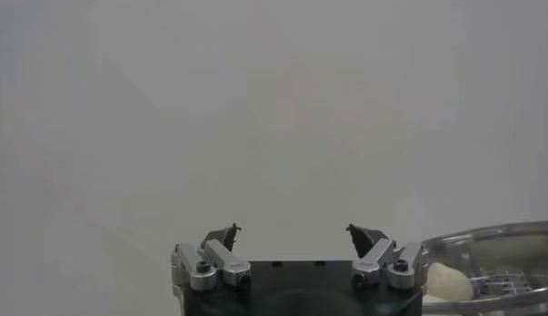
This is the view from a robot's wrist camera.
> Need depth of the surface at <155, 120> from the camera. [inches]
19.9 inches.
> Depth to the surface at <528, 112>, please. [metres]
0.575 metres.
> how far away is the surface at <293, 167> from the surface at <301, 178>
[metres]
0.024 metres.
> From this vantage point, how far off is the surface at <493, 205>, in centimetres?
56.3 centimetres.
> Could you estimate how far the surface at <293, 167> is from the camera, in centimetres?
52.7 centimetres.
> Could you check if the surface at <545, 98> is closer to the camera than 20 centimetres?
No.
